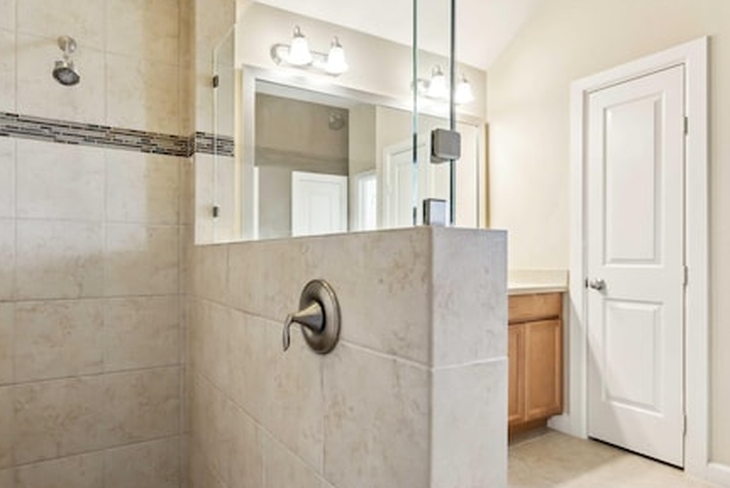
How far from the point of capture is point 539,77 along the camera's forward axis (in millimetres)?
3049

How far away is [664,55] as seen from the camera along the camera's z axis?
2488 millimetres

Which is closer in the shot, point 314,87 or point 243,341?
point 243,341

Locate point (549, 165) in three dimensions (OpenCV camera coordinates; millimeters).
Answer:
(1087, -469, 2971)

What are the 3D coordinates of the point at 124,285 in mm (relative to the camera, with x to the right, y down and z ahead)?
(-998, 172, 1750)

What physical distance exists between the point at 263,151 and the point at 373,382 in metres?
1.08

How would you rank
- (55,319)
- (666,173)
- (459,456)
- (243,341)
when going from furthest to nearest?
1. (666,173)
2. (55,319)
3. (243,341)
4. (459,456)

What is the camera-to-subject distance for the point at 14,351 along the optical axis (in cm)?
151

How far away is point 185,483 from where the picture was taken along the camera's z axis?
1845 millimetres

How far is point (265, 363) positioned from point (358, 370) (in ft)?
1.42

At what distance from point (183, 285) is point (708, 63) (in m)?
2.57

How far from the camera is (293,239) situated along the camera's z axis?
3.57 feet

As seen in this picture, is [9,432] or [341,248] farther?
[9,432]

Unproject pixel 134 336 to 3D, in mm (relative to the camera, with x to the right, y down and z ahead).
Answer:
(-964, 386, 1764)

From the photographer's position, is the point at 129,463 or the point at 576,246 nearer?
the point at 129,463

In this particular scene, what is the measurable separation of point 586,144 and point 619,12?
689mm

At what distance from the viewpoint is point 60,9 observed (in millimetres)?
1643

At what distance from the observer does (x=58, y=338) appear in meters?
1.60

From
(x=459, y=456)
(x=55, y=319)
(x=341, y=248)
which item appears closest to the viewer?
(x=459, y=456)

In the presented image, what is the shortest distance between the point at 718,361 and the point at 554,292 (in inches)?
30.1

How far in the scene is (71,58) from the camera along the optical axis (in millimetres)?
1628

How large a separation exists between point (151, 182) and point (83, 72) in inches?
19.2

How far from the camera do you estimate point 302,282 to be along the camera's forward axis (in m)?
1.02
